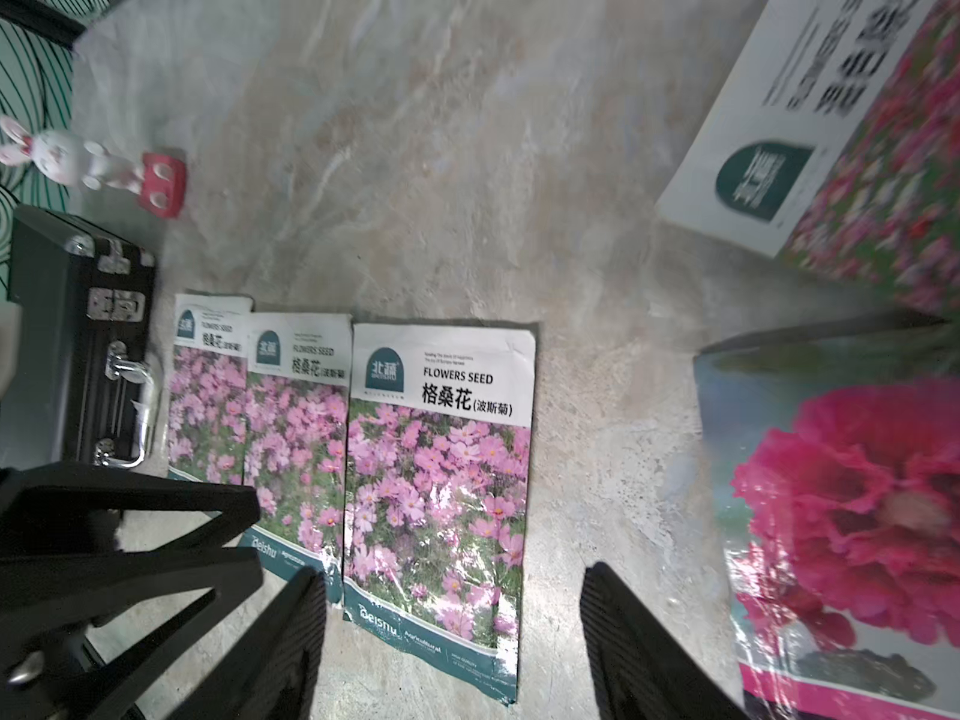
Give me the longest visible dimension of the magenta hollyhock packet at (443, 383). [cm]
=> ~16.8 cm
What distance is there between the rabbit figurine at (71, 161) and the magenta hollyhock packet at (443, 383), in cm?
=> ~36.9 cm
